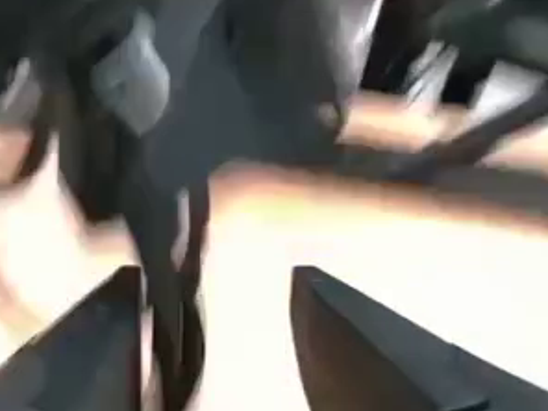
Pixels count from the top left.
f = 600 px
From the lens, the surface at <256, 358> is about 0.383 metres away.
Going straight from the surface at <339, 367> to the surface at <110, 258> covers 0.362 metres.
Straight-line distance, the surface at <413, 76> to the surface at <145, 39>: 0.822 metres.
